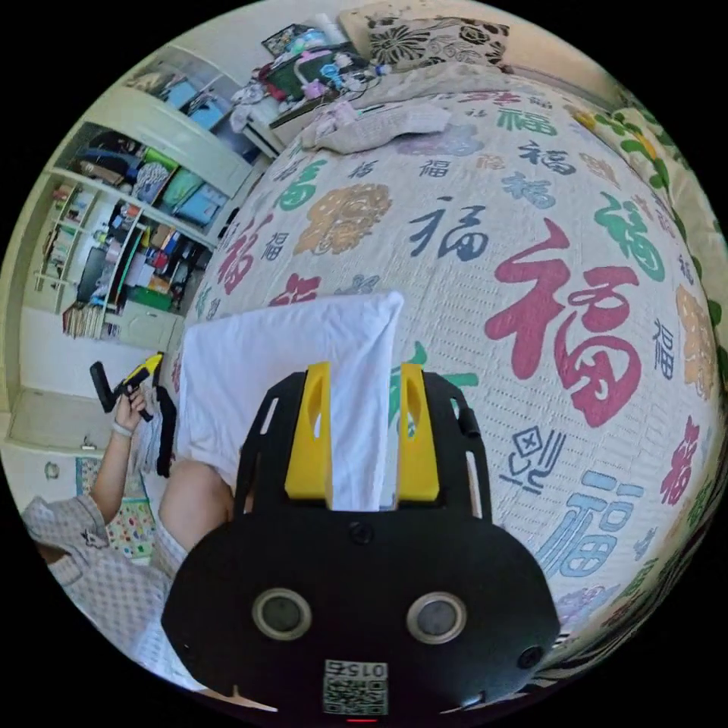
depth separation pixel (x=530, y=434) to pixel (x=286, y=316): 14.3 cm.
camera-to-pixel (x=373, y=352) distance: 23.0 cm.
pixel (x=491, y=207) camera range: 19.5 cm.
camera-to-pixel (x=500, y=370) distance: 17.4 cm.
